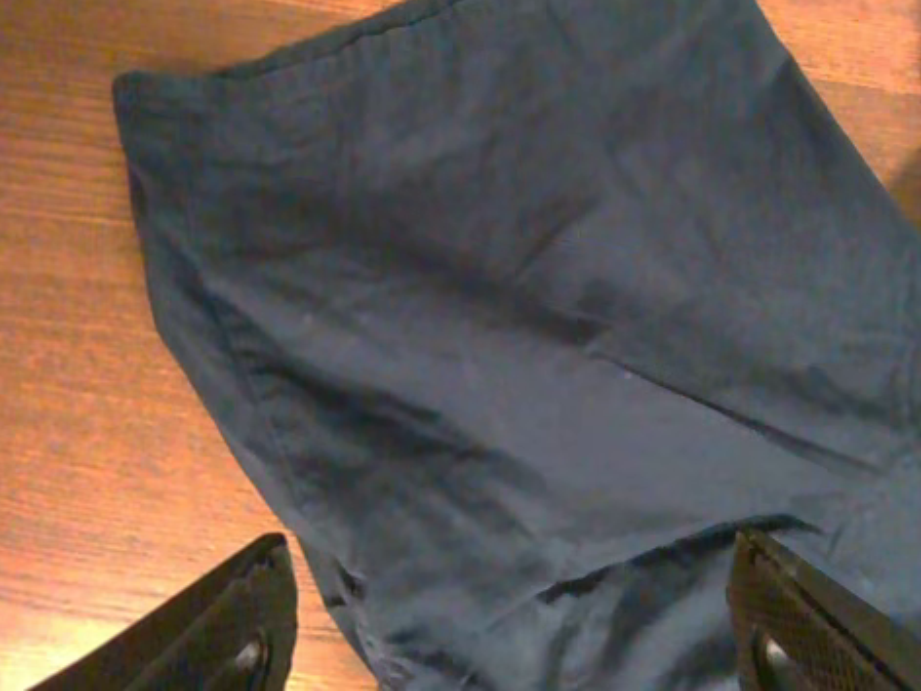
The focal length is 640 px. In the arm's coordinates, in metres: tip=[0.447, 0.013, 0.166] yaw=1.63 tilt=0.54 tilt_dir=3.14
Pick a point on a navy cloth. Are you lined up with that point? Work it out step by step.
Navy cloth: at (574, 330)
Where the gripper would land: (497, 458)
Gap right in the picture ≈ 0.031 m
Gap up in the picture ≈ 0.053 m
Picture right, in the arm's axes = (cos(yaw), sin(yaw)) = (cos(1.63), sin(1.63)) = (-0.059, 0.998)
Picture up, in the arm's axes = (-sin(yaw), cos(yaw)) = (-0.998, -0.059)
Move = gap right · picture right + gap up · picture up = 0.031 · (-0.059, 0.998) + 0.053 · (-0.998, -0.059) = (-0.055, 0.028) m
Goal = tip + move = (0.447, 0.013) + (-0.055, 0.028) = (0.392, 0.041) m
Length of the move = √((-0.055)² + 0.028²) = 0.062 m
Lined up (within 0.02 m)? 0.062 ≥ 0.02, so no
